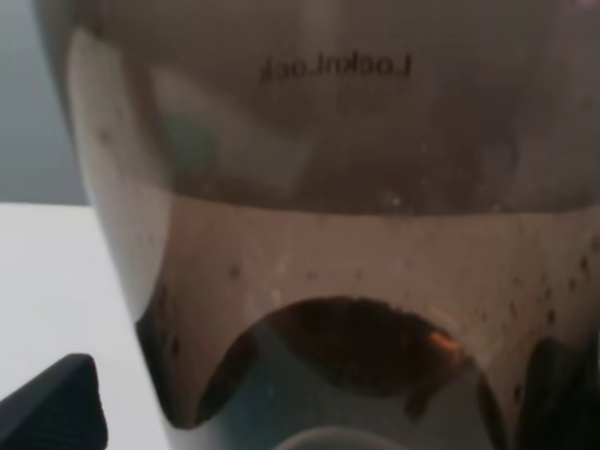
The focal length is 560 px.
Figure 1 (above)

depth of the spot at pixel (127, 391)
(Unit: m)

0.216 meters

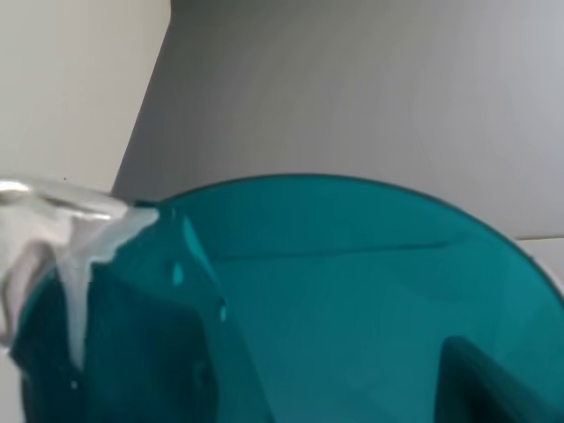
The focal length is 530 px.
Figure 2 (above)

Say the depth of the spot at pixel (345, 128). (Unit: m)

0.548 meters

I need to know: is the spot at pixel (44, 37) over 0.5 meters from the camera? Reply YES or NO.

NO

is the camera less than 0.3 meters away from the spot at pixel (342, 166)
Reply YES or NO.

NO

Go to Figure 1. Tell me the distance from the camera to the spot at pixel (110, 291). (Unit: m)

0.254 meters

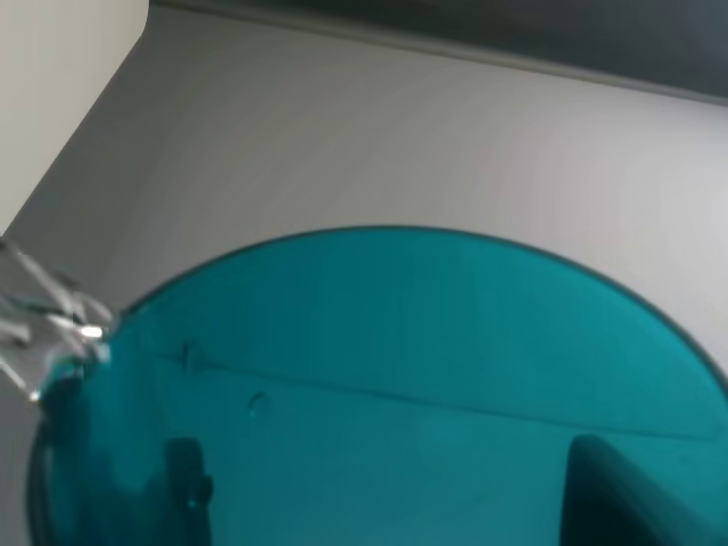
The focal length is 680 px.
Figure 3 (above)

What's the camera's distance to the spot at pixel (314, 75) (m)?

0.682 meters

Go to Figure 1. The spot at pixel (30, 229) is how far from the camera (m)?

0.285 meters

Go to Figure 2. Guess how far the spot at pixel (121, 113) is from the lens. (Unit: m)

0.411 meters

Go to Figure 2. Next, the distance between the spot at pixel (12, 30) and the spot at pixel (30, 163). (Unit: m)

0.072 meters

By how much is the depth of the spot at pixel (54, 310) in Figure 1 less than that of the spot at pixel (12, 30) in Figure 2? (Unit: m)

0.046 meters

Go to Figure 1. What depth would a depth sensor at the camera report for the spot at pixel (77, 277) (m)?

0.261 meters

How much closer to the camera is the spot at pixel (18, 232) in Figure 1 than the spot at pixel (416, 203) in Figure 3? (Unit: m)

0.320 meters

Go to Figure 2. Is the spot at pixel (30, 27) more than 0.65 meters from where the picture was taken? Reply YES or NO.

NO

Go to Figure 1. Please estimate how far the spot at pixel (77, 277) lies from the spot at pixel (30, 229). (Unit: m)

0.047 meters

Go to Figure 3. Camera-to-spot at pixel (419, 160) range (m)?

0.636 meters

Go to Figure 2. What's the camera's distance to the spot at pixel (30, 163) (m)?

0.299 meters

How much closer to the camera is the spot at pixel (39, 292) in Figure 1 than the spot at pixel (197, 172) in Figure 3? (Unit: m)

0.334 meters

